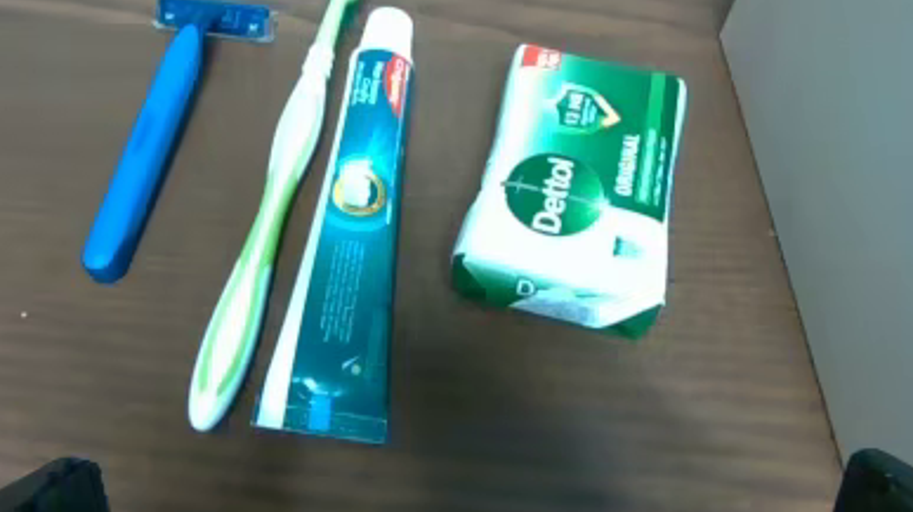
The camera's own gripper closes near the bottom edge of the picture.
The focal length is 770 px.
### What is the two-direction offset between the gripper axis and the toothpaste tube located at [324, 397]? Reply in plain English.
Move the gripper 0.033m left and 0.055m down.

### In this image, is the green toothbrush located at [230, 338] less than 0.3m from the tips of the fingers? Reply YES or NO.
YES

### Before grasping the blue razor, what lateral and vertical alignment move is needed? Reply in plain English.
The offset is 0.091m left and 0.018m up.

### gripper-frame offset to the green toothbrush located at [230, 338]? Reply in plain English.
Move 0.059m left, 0.045m down and 0.099m forward.

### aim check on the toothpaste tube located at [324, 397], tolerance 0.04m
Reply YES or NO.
NO

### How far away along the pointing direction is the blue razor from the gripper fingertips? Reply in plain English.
0.207m from the fingertips.

